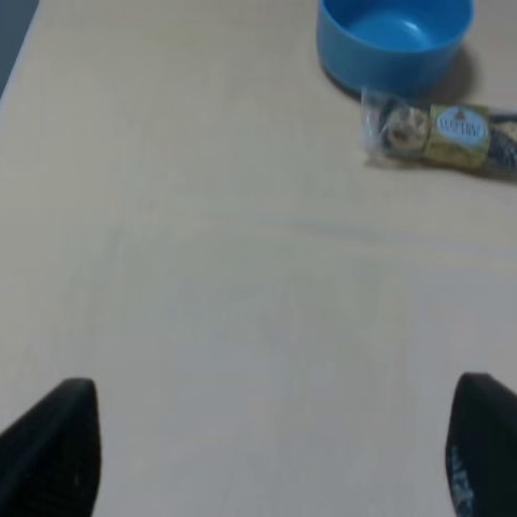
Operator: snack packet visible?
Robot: Yep
